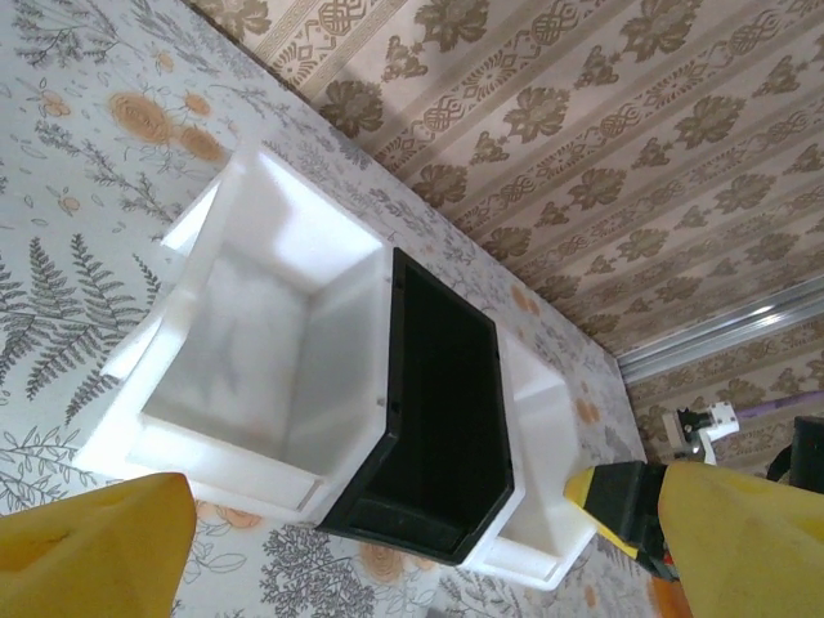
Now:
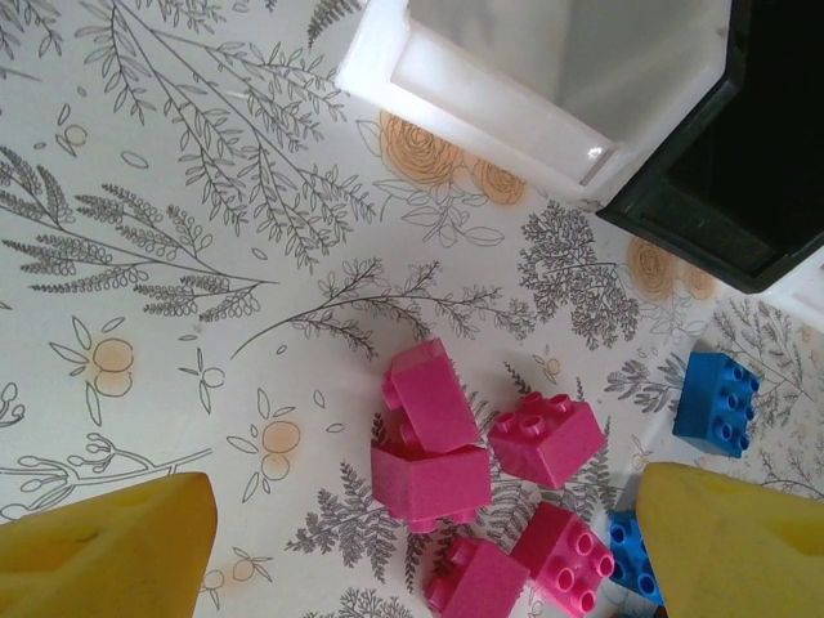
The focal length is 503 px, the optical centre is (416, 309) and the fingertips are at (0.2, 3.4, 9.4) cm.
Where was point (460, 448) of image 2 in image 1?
out of view
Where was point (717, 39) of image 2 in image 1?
[378, 407]
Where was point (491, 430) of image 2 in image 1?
out of view
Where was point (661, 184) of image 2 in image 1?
[360, 502]
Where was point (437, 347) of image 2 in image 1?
out of view
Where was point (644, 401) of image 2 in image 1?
out of view
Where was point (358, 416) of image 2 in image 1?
out of view
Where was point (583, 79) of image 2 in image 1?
[304, 416]
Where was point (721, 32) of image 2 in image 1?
[381, 402]
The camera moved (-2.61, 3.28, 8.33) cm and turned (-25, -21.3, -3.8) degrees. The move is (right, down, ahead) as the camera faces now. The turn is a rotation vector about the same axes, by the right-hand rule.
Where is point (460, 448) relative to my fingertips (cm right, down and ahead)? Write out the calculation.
Same point in image 1: out of view, so can't triangulate
Depth by eye ≈ 17.1 cm
Right of the camera = (x - centre x) × depth / focal length = (460 - 416) × 17.1 / 503 = 1.5 cm
Down from the camera = (y - centre y) × depth / focal length = (448 - 309) × 17.1 / 503 = 4.7 cm
From the fingertips = (right, down, depth) - fingertips = (1.5, 4.7, 17.1) - (0.2, 3.4, 9.4) = (1.3, 1.3, 7.7) cm
Between the fingers? no
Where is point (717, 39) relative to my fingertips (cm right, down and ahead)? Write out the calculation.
Same point in image 1: (378, 407)
Lens distortion: small
Corrected for the turn = (378, 407) rotated by (25, 21.3, 3.8) degrees = (574, 184)
Shift in y = 184 - 39 = 145 px
Pixels from centre = 184 - 309 = -125 px
Depth = (focal length × move down - pixels from centre × move ahead) / shift = (503 × 3.28 - (-125) × 8.33) / 145 = (1649.84 - (-1041.25)) / 145 = 2691.09 / 145 = 18.6 cm
Right of the camera ≈ 11.3 cm
Down from the camera ≈ -10.1 cm
From the fingertips = (right, down, depth) - fingertips = (11.3, -10.1, 18.6) - (0.2, 3.4, 9.4) = (11.1, -13.5, 9.2) cm
Between the fingers? no
